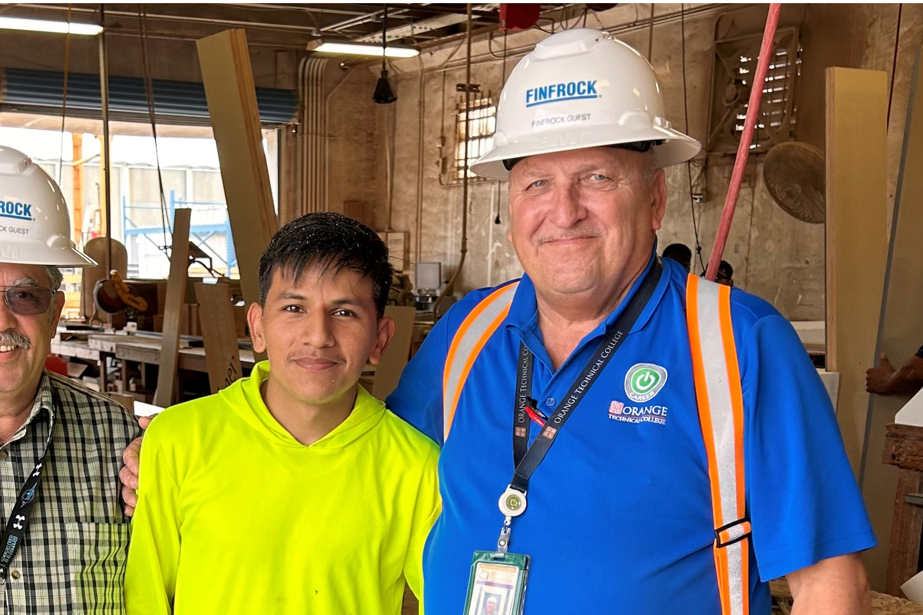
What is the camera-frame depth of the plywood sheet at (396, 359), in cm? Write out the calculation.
Edges: (400, 306), (381, 400)
Actual size across the view ≈ 37.7 cm
Apparent size = sqrt((400 - 381)^2 + (400 - 306)^2) = 96 px
Focal length ≈ 1130 px
Distance from the camera = focal length * actual size / apparent size = 1130 * 37.7 / 96 = 443.8 cm
